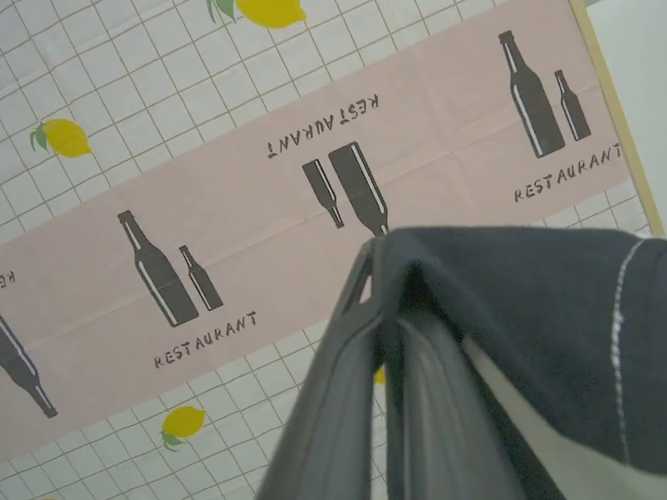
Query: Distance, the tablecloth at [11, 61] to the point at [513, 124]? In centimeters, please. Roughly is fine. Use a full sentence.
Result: From the tablecloth at [11, 61] to the point at [513, 124] it is 70 cm.
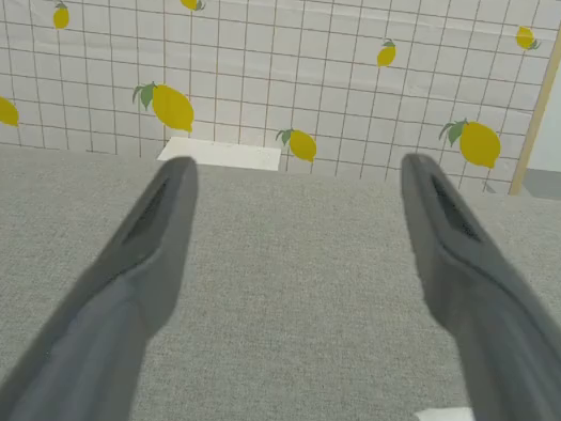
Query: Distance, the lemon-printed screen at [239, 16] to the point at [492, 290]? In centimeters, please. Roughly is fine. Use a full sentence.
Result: From the lemon-printed screen at [239, 16] to the point at [492, 290] it is 89 cm.
